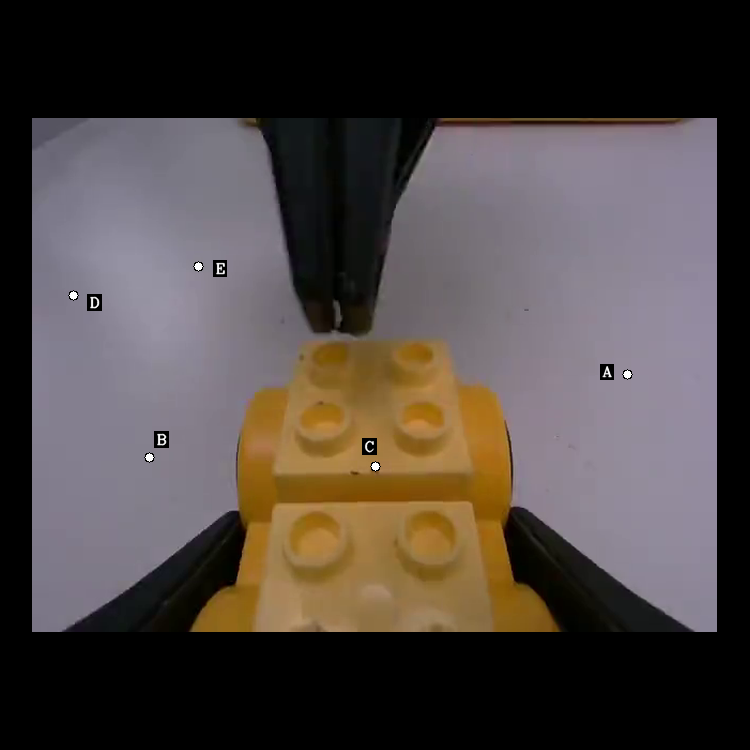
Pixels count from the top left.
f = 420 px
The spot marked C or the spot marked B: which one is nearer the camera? The spot marked C.
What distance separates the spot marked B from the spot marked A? 15.5 cm.
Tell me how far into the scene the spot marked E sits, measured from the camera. 19.6 cm.
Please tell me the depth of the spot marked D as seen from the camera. 18.2 cm.
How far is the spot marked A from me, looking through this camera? 14.1 cm.
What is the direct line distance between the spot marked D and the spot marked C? 18.0 cm.
